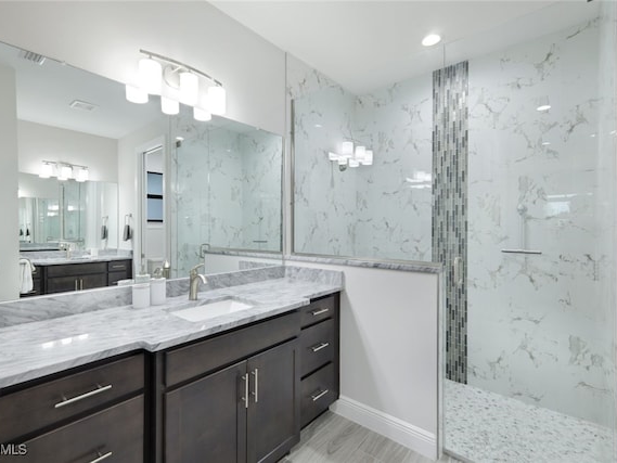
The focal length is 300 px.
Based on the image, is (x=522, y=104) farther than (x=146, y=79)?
Yes

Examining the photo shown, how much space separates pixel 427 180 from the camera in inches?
84.3

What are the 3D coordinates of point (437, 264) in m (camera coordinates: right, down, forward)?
(0.77, 0.19, 1.84)

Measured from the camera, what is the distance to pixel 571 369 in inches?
85.8

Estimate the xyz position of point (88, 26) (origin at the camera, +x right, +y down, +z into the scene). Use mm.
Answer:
(-1033, -958, 1389)

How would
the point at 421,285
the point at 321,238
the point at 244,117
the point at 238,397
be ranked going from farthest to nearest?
the point at 321,238 → the point at 244,117 → the point at 421,285 → the point at 238,397

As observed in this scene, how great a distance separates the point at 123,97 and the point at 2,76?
0.46 metres

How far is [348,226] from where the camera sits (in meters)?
2.73

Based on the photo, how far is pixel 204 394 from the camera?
125 centimetres

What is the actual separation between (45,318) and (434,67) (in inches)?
105

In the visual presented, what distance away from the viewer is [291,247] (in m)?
2.52

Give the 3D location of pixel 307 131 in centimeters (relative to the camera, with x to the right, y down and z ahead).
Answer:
(-2, -87, 266)

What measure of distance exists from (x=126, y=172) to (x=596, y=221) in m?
2.82

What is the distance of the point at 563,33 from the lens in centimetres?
201

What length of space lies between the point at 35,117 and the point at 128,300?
36.7 inches

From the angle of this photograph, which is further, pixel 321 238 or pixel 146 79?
pixel 321 238

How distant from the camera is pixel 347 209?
9.15 feet

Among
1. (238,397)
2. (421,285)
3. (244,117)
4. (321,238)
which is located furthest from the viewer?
(321,238)

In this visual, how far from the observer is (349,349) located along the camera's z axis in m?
2.15

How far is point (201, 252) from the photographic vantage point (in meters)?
1.98

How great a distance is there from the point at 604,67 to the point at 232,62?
210 centimetres

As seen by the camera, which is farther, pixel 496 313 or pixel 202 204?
pixel 496 313

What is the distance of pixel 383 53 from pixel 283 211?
4.83 ft
